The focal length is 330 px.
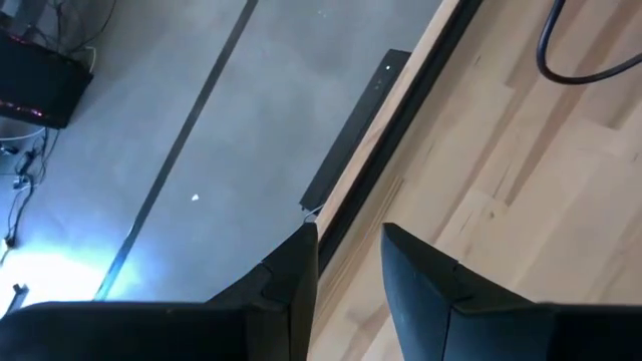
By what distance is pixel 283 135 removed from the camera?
1.493m

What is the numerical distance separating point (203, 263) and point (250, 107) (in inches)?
31.47

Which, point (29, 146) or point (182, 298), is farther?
point (29, 146)

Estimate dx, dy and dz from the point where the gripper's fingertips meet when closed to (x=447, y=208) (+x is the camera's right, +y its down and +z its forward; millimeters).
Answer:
(131, 9, 258)

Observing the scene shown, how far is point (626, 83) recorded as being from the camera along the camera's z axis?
31.6 centimetres

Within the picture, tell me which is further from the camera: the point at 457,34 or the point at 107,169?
the point at 107,169

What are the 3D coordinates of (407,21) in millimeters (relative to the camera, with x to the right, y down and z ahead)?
(347, -662, 1322)

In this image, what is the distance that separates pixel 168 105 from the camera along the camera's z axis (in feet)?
6.087

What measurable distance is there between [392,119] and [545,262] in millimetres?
220

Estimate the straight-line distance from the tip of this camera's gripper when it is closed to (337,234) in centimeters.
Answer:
30.5

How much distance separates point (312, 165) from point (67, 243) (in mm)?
1790

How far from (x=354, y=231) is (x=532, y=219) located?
7.61 inches

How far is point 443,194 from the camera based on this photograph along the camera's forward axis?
1.219 ft

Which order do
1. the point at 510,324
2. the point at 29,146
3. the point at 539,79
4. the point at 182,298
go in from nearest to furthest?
the point at 510,324 → the point at 539,79 → the point at 182,298 → the point at 29,146

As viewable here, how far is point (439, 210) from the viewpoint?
37.1cm

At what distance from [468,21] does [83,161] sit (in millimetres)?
2468

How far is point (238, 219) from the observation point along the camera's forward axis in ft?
5.042

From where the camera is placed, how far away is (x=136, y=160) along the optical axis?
1901 millimetres

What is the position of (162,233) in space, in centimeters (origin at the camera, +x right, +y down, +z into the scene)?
(-86.3, 26.8, 173.3)

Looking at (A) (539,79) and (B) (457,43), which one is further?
(B) (457,43)

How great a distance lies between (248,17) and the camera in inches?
66.78

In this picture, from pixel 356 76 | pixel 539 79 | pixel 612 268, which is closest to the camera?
pixel 612 268

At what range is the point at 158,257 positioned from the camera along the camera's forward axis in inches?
67.78

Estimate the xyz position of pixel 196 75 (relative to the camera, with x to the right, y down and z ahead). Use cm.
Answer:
(-70.5, -59.7, 179.5)

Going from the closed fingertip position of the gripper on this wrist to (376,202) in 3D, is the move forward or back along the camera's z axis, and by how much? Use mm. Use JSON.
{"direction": "forward", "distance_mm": 293}

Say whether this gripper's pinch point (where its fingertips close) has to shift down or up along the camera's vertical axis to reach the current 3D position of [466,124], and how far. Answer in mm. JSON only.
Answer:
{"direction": "up", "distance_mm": 86}

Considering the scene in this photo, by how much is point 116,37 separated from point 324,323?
252.2cm
